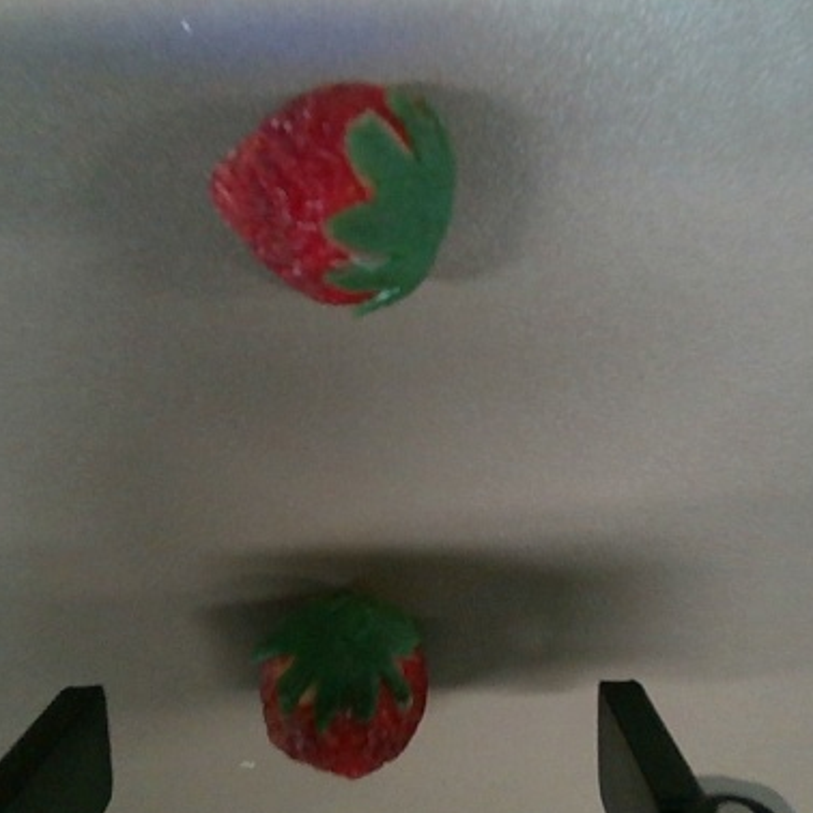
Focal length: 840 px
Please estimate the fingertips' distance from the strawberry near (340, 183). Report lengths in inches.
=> 4.0 inches.
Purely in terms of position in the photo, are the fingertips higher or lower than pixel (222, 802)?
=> Higher.
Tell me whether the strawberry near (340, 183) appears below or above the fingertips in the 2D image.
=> Above.
